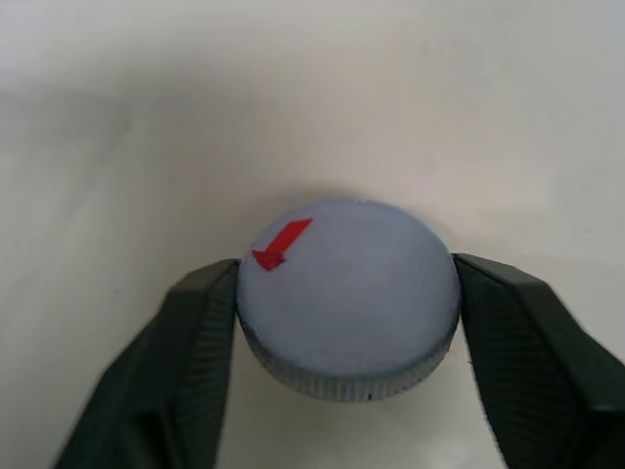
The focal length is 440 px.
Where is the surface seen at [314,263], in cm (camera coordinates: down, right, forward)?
(0.6, 0.0, 9.2)

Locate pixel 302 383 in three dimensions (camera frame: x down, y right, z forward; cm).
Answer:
(2.8, -0.2, 8.2)

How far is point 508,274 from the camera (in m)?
0.081

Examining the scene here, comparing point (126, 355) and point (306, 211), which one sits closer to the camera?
point (126, 355)

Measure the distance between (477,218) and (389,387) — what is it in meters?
0.070

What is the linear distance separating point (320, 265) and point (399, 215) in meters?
0.024

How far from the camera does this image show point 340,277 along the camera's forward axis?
0.090 meters

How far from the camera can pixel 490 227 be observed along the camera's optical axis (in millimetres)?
131

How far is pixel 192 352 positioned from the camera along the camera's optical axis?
64 mm

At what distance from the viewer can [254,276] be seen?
9.2 cm

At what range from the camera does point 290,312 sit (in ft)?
0.281

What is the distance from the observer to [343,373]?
79mm

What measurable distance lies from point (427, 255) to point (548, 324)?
32 millimetres

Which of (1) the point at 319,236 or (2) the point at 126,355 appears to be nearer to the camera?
(2) the point at 126,355

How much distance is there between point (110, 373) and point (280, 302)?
33 mm

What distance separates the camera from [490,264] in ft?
0.296

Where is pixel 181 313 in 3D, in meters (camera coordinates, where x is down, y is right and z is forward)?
(0.013, -0.021, 0.071)

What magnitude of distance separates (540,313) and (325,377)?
0.123 ft

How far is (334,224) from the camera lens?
10.0cm

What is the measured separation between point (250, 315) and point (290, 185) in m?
0.060
